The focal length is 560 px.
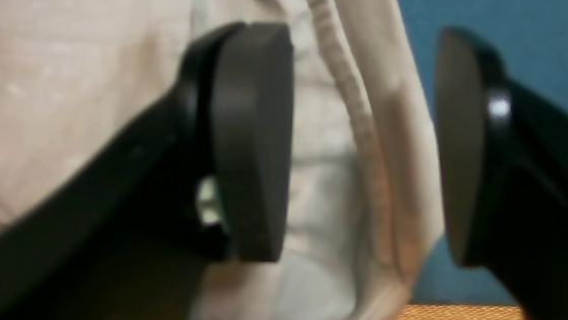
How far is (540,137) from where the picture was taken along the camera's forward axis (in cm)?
7.6

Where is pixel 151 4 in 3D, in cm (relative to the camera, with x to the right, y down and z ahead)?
(-3.4, -4.1, 14.9)

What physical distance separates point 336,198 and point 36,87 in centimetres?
8.4

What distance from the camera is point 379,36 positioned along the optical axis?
13.8 cm

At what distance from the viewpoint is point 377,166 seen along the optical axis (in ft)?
0.475

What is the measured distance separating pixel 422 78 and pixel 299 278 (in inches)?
2.55

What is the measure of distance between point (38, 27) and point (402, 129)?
0.337ft

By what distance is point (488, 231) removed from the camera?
0.086m

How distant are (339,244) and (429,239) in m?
0.025

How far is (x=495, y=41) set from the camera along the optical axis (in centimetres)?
13.6

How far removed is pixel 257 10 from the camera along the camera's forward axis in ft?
0.494

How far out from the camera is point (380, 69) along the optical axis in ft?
0.461

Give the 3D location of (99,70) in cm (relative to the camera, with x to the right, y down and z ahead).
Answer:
(-4.7, -2.4, 14.9)

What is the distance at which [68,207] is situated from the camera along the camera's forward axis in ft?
0.242

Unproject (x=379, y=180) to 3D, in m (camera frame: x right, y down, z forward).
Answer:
(0.025, 0.005, 0.145)

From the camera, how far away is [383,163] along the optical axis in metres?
0.144

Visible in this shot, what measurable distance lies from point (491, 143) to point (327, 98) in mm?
75
